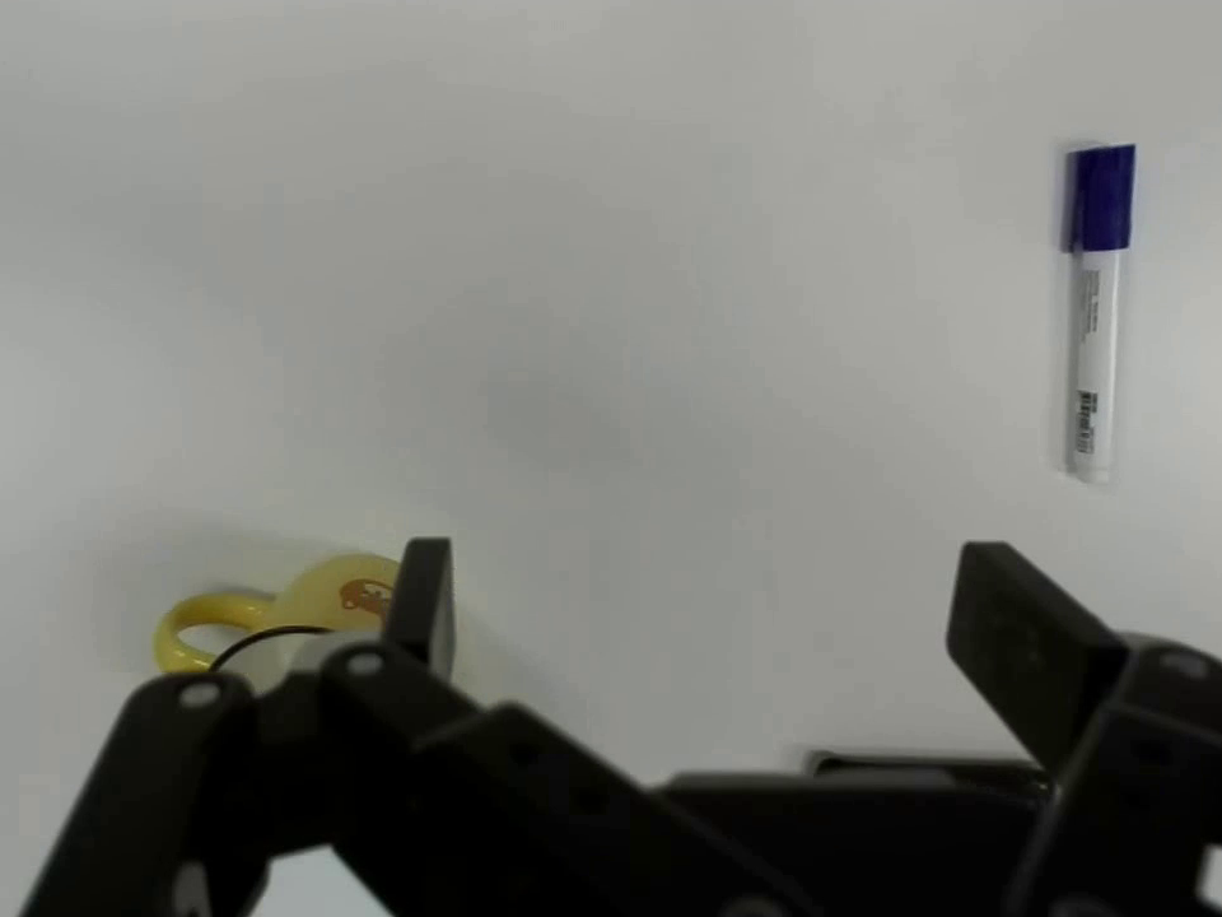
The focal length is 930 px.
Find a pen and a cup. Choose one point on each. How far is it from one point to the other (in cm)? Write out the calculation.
Pen: pixel (1097, 320), depth ≈ 36.2 cm
Cup: pixel (317, 595), depth ≈ 38.6 cm
Offset across the image ≈ 32.7 cm
Depth offset = 38.6 - 36.2 = 2.4 cm
Distance = √(offset across the image² + depth offset²) = √(32.7² + 2.4²) = 32.8 cm
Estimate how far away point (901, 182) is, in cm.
36.3
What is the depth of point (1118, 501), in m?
0.397
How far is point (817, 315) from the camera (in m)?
0.382
